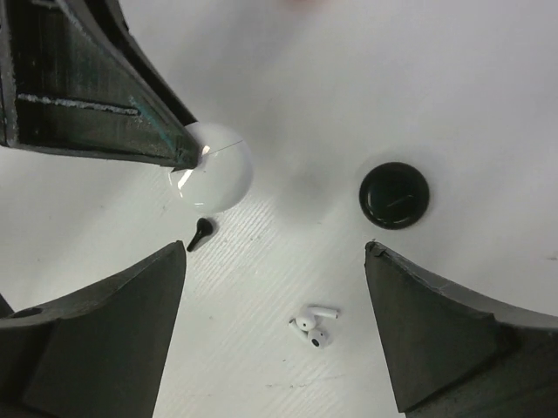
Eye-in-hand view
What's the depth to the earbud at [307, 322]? approx. 26.5 centimeters
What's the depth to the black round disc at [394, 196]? approx. 23.7 centimeters
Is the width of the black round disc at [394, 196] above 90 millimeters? no
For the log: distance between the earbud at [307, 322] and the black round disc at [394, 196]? approx. 11.7 centimeters
